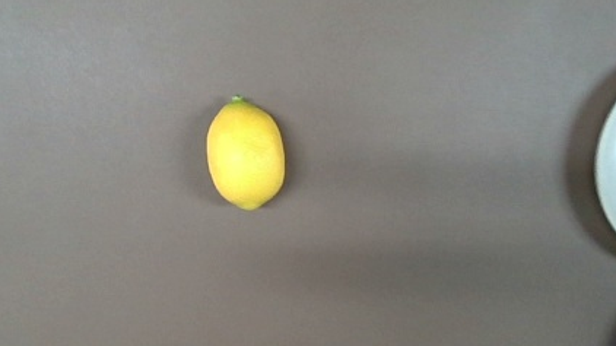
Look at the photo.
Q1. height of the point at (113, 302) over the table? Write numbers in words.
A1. Zero inches.

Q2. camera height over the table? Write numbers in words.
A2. Nineteen inches.

